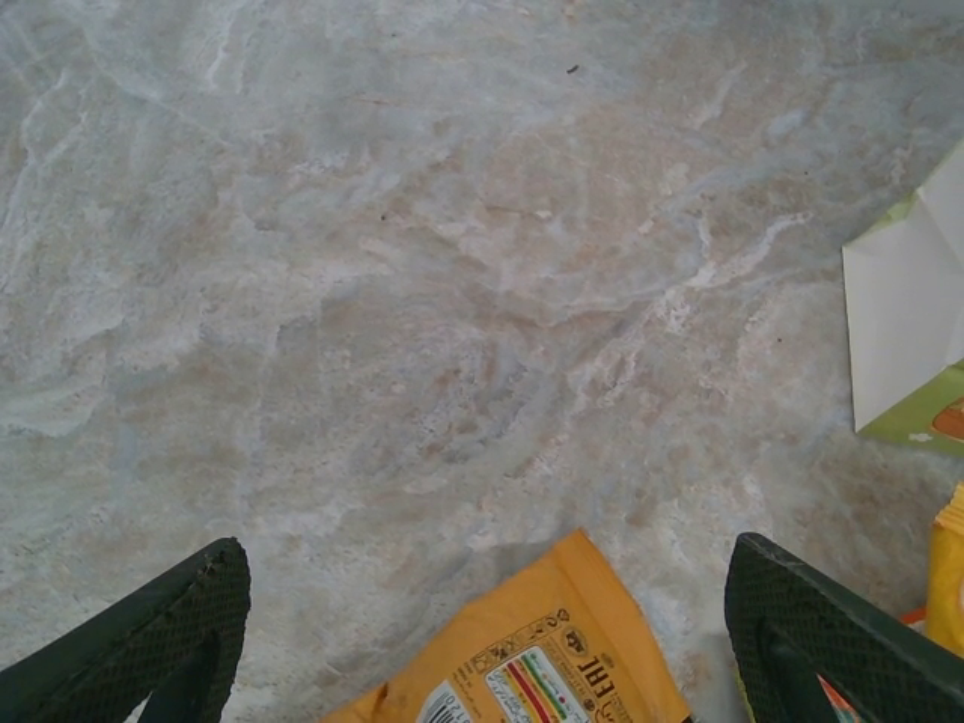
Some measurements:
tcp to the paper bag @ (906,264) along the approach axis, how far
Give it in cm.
~18.5 centimetres.
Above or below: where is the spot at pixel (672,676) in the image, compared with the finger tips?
Below.
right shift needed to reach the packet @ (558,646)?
Yep.
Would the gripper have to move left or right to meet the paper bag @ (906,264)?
Right.
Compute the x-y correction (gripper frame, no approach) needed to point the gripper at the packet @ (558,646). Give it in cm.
2.4 centimetres right and 9.8 centimetres down.
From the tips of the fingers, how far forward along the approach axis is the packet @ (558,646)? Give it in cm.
~5.9 centimetres.
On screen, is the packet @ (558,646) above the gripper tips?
Nope.
